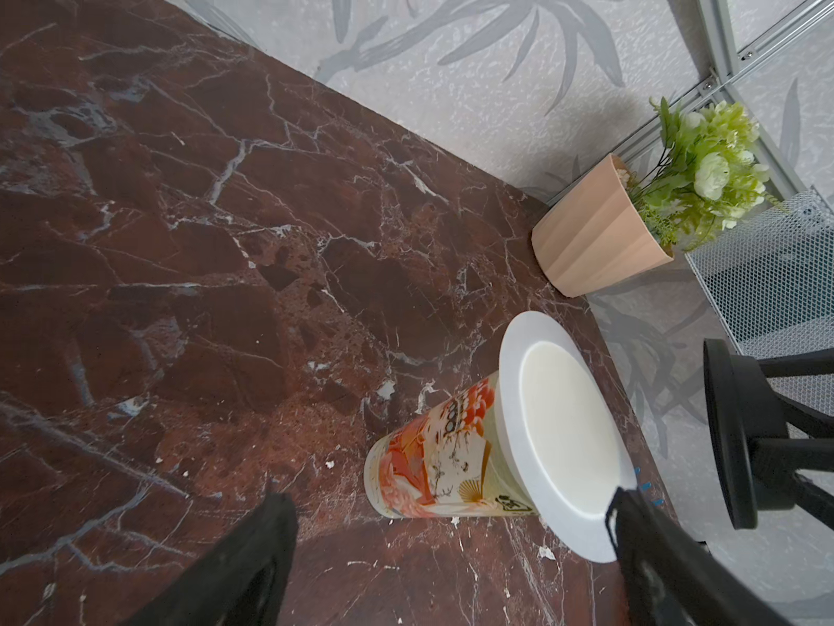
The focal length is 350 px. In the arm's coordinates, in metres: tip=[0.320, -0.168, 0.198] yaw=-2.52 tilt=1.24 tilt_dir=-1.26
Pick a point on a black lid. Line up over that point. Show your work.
Black lid: pixel (730, 438)
Spot straight below the gripper: (239, 557)
Offset right in the picture ≈ 0.138 m
Offset up in the picture ≈ 0.039 m
Picture right, in the arm's axes = (cos(yaw), sin(yaw)) = (cos(-2.52), sin(-2.52)) = (-0.813, -0.582)
Picture up, in the arm's axes = (-sin(yaw), cos(yaw)) = (0.582, -0.813)
Move = offset right × picture right + offset up × picture up = 0.138 × (-0.813, -0.582) + 0.039 × (0.582, -0.813) = (-0.089, -0.112) m
New position = tip + move = (0.320, -0.168) + (-0.089, -0.112) = (0.231, -0.280) m
Distance to move = √((-0.089)² + (-0.112)²) = 0.143 m
Already lined up (within 0.02 m)? 0.143 ≥ 0.02, so no
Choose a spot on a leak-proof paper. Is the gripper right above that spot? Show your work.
Leak-proof paper: pixel (554, 428)
Spot straight below the gripper: (239, 557)
Offset right in the picture ≈ 0.081 m
Offset up in the picture ≈ 0.046 m
Picture right, in the arm's axes = (cos(yaw), sin(yaw)) = (cos(-2.52), sin(-2.52)) = (-0.813, -0.582)
Picture up, in the arm's axes = (-sin(yaw), cos(yaw)) = (0.582, -0.813)
Move = offset right × picture right + offset up × picture up = 0.081 × (-0.813, -0.582) + 0.046 × (0.582, -0.813) = (-0.039, -0.085) m
New position = tip + move = (0.320, -0.168) + (-0.039, -0.085) = (0.281, -0.253) m
Distance to move = √((-0.039)² + (-0.085)²) = 0.094 m
Lined up (within 0.02 m)? 0.094 ≥ 0.02, so no
